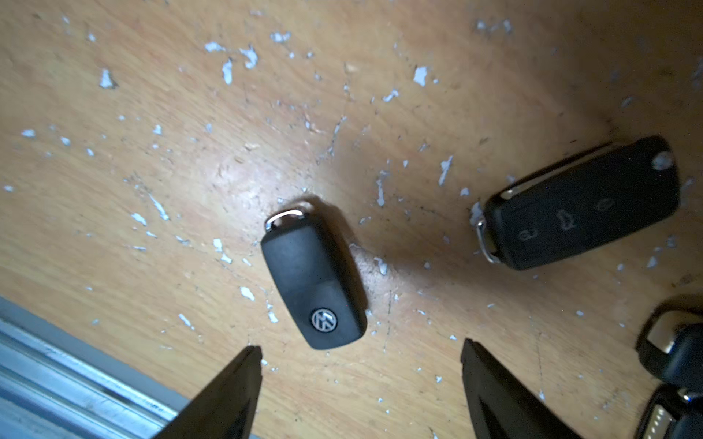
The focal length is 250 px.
Q: Suppose the black key fob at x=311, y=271 got nudged directly away from the black car key at x=609, y=191. Would it move to the left or right in the image?
A: left
Q: If a vertical line swept across the image from left to right, which would it hit last: the black key fob or the black car key at x=609, y=191?
A: the black car key
Q: A scanner reads this picture one horizontal line at a time, beginning with the bottom line. Which of the black key fob or the black car key at x=609, y=191 does it reach first?
A: the black key fob
